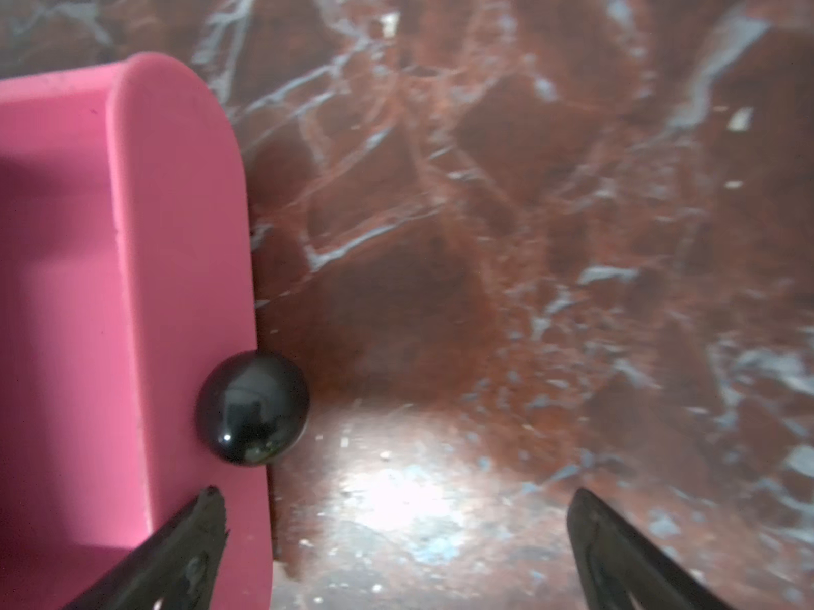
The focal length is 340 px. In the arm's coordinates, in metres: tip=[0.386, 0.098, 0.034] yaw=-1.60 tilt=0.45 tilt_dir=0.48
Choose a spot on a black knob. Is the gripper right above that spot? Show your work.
Black knob: pixel (253, 403)
Going straight down, the gripper lands at: (411, 457)
Error right in the image ≈ -0.035 m
Error up in the image ≈ 0.028 m
Image right, in the arm's axes = (cos(yaw), sin(yaw)) = (cos(-1.60), sin(-1.60)) = (-0.029, -1.000)
Image up, in the arm's axes = (-sin(yaw), cos(yaw)) = (1.000, -0.029)
Move = error right × image right + error up × image up = -0.035 × (-0.029, -1.000) + 0.028 × (1.000, -0.029) = (0.029, 0.034) m
Target = tip + move = (0.386, 0.098) + (0.029, 0.034) = (0.415, 0.132) m
Distance to move = √(0.029² + 0.034²) = 0.045 m
Lined up (within 0.02 m)? 0.045 ≥ 0.02, so no
